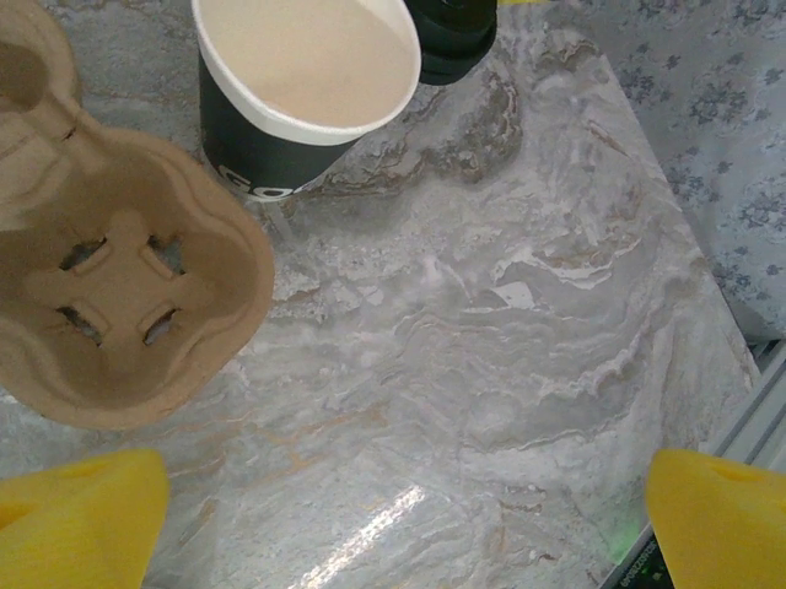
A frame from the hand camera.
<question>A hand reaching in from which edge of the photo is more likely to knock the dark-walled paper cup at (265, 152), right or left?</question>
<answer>Left</answer>
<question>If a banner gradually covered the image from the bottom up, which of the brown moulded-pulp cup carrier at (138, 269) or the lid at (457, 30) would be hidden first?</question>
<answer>The brown moulded-pulp cup carrier</answer>
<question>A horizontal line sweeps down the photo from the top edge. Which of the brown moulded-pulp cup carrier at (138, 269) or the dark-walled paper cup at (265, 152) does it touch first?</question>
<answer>The dark-walled paper cup</answer>
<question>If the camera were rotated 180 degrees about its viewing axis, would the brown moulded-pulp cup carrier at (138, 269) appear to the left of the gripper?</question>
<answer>No</answer>
